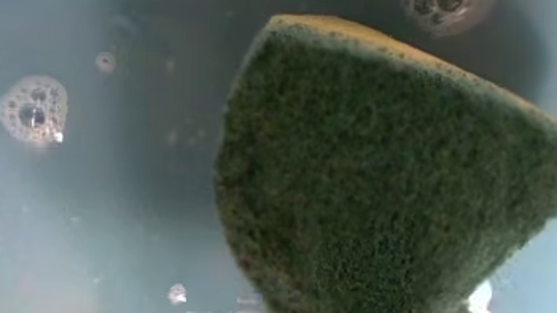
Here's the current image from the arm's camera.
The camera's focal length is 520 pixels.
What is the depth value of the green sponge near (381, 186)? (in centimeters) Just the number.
8.6
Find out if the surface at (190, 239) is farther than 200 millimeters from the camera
no
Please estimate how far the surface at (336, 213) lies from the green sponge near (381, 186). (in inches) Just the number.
0.4
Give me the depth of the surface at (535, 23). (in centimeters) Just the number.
10.0
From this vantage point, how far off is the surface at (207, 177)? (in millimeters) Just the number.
109
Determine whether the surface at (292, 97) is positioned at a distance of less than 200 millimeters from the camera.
yes
